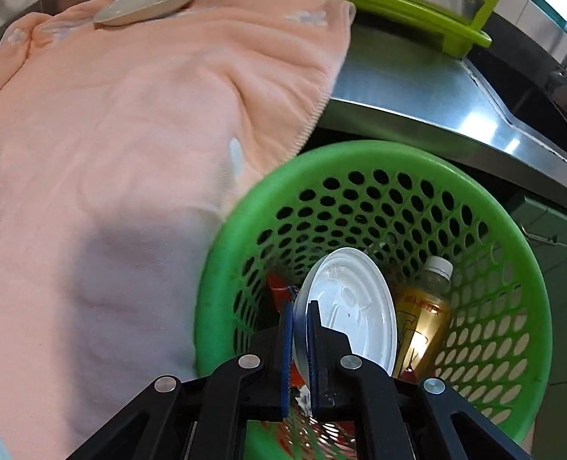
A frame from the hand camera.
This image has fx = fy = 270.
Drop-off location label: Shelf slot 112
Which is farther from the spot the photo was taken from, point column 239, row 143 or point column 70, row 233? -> Given point column 239, row 143 and point column 70, row 233, the farther one from the lens is point column 239, row 143.
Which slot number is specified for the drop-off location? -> Slot 112
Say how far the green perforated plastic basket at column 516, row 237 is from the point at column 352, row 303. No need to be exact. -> The distance from the green perforated plastic basket at column 516, row 237 to the point at column 352, row 303 is 17 centimetres.
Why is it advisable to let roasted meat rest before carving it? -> Resting helps the meat retain its juices when it is carved.
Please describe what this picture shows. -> A black gripper holds a white round object over a perforated green basket containing a bottle and other items, beside a surface covered with pale peach fabric.
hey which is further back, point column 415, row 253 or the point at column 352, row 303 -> Between point column 415, row 253 and the point at column 352, row 303, the greater distance from the camera belongs to point column 415, row 253.
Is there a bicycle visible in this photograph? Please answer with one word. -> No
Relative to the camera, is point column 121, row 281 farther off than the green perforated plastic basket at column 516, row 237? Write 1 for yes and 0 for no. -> 0
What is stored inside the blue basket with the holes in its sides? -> The basket is green rather than blue, and it holds a bottle among other items.
